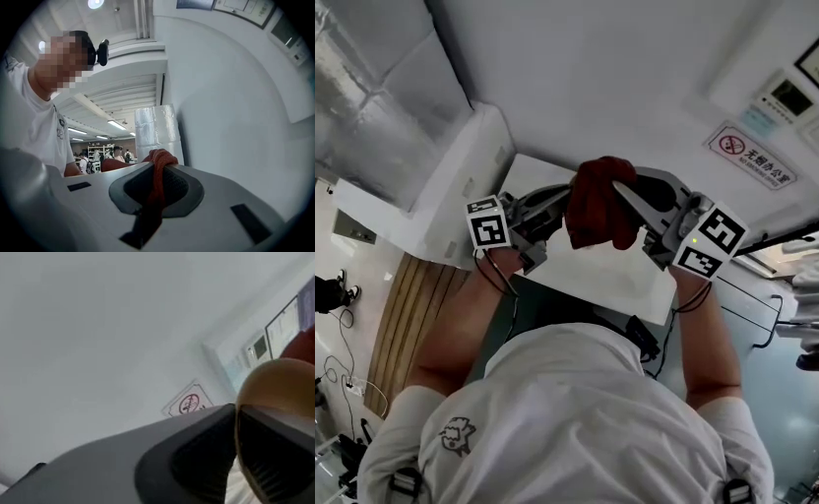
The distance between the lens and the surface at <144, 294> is 31 centimeters.
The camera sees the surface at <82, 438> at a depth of 41 centimeters.
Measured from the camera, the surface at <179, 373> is 44 centimeters away.
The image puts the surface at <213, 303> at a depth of 37 centimeters.
